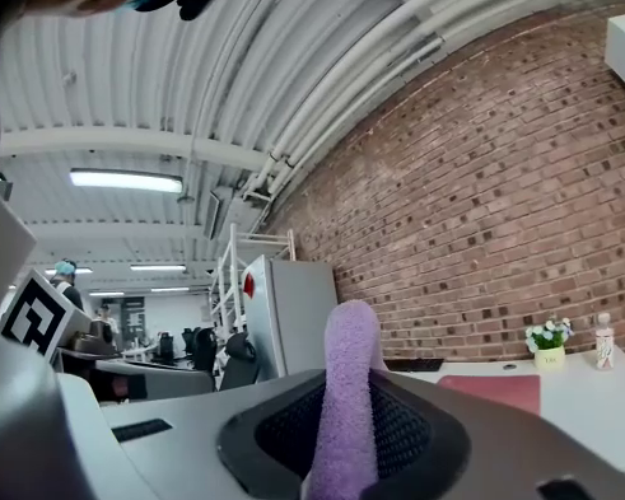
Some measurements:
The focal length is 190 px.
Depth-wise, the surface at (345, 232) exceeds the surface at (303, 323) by 0.30 metres.
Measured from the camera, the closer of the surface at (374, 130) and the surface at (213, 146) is the surface at (374, 130).
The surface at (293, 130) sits 1.44 metres from the camera.
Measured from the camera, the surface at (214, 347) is 1.71 metres away.
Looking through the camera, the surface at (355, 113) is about 1.36 metres away.
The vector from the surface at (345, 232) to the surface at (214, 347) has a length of 1.67 metres.
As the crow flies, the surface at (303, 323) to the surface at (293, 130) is 1.44 metres.
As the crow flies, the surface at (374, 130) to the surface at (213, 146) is 1.53 metres.
